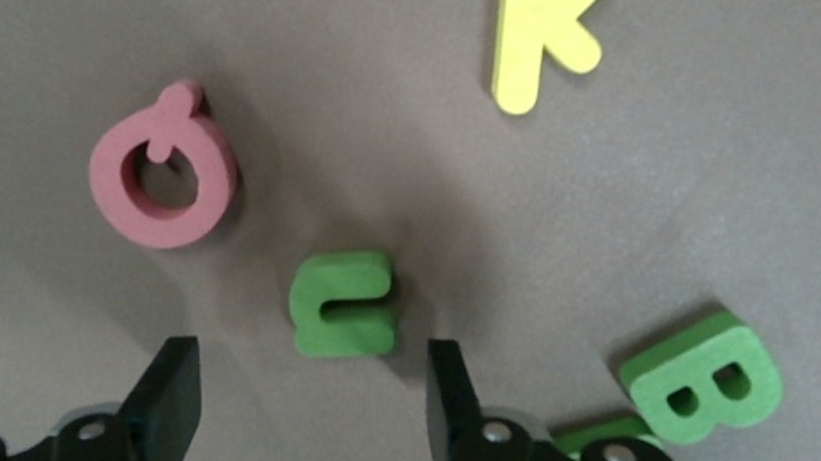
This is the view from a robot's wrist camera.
[request] How far away does the small green letter @ x=343, y=338 sit from the point where this was shot, in inches? A rough figure will do. Number only.
[reply] 6
[request] What does the small green letter @ x=343, y=338 measure across, in inches? A rough figure will do. Number only.
[reply] 1
